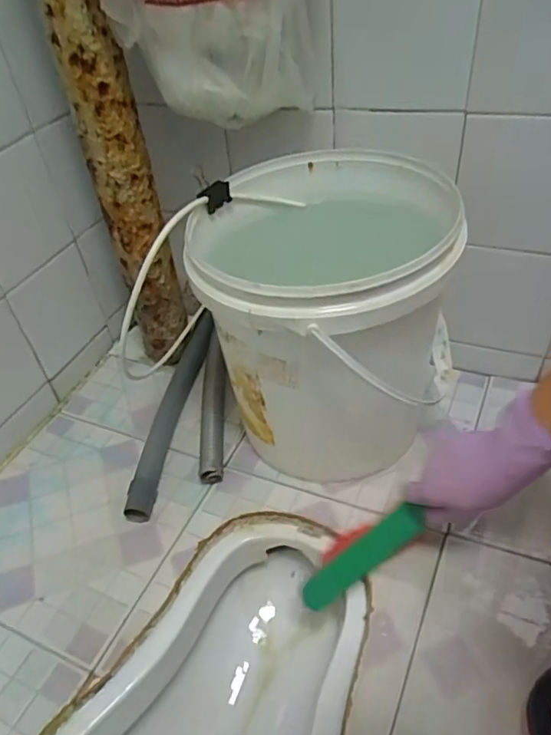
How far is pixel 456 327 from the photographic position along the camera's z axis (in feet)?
2.519

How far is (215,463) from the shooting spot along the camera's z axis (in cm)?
69.5

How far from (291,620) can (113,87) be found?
0.677 metres

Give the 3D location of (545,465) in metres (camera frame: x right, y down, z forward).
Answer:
(0.226, 0.085, 0.457)

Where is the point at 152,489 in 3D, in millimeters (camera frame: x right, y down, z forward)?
(-162, 163, 688)

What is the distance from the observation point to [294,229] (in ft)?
2.323

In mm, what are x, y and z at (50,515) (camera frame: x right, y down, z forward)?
(-298, 199, 687)

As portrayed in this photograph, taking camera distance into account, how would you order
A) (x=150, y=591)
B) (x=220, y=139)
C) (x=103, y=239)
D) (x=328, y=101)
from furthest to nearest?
(x=103, y=239) → (x=220, y=139) → (x=328, y=101) → (x=150, y=591)

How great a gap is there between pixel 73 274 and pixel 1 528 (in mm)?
393

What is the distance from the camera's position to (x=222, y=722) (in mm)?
625

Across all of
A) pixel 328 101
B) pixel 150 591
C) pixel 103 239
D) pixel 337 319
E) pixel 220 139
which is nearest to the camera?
pixel 337 319

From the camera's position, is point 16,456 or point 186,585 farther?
point 16,456

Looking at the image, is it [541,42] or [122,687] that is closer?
[122,687]

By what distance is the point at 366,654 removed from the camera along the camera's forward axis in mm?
525

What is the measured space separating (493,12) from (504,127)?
114mm

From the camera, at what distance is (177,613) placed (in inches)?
23.64

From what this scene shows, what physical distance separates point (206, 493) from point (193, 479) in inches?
1.25

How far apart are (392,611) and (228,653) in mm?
235

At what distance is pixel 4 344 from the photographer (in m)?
0.726

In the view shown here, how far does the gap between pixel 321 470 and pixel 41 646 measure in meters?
0.383

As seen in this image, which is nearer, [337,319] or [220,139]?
[337,319]

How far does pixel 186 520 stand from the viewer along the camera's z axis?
66.8 cm

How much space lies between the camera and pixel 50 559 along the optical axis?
2.092ft
